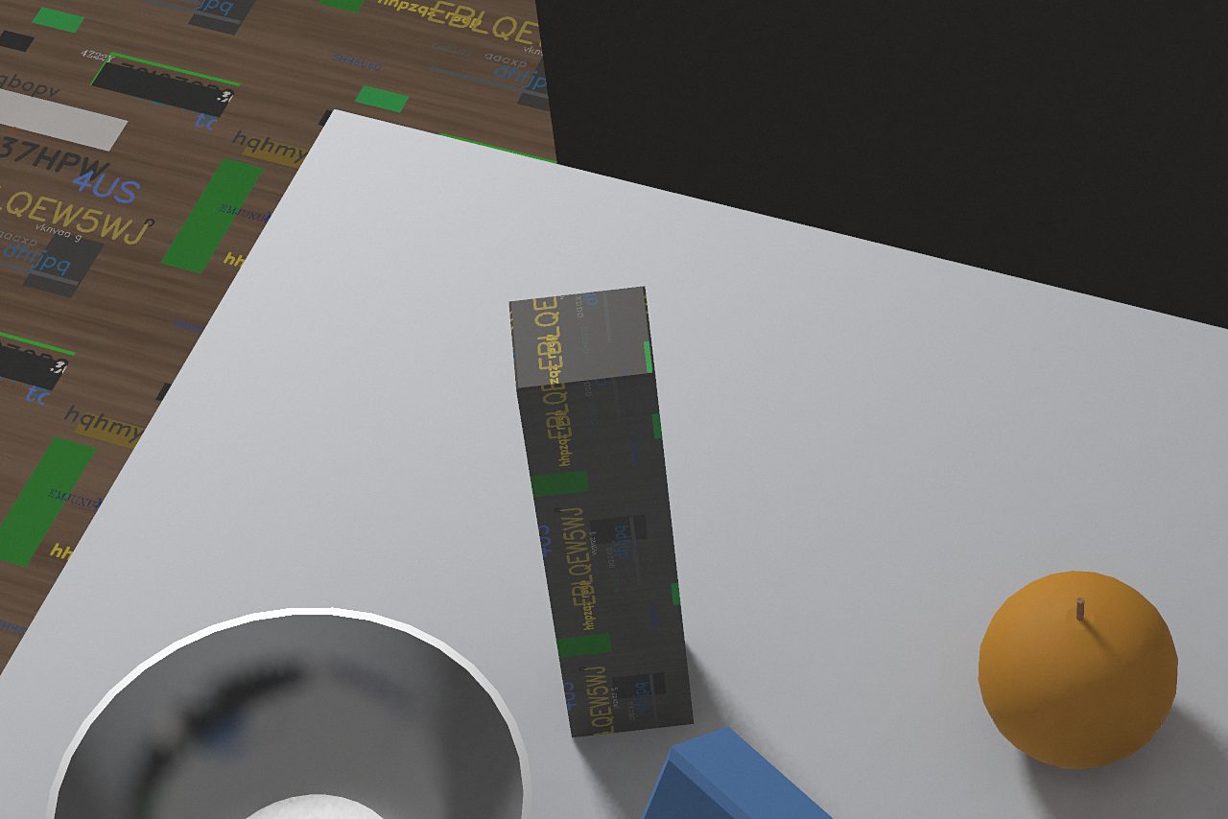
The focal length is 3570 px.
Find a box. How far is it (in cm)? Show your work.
Location: (602, 507)
Edges: (537, 519), (669, 504)
Apparent size = √((669 - 537)² + (519 - 504)²) = 133 px
True size ≈ 4.3 cm
Distance from the camera = focal length · true size / apparent size = 3570 · 4.3 / 133 = 115.4 cm
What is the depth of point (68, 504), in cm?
223.6
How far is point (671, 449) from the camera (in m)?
1.34
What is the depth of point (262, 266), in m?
1.42
